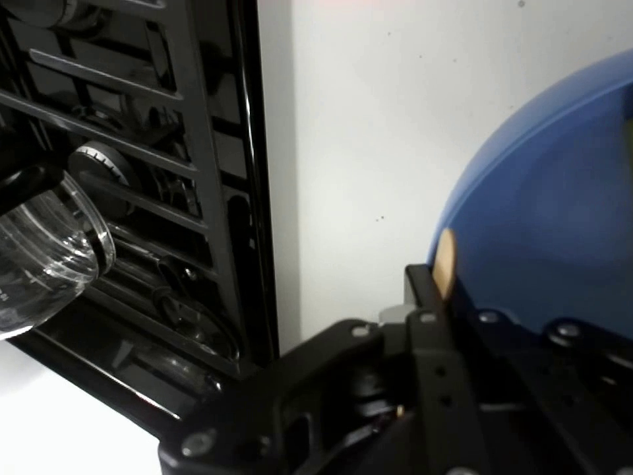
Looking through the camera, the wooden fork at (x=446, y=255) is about 157 mm away.
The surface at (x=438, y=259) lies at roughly 161 mm from the camera.
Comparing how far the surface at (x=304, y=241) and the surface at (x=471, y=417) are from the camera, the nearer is the surface at (x=471, y=417).
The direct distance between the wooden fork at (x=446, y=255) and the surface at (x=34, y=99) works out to 407 mm.
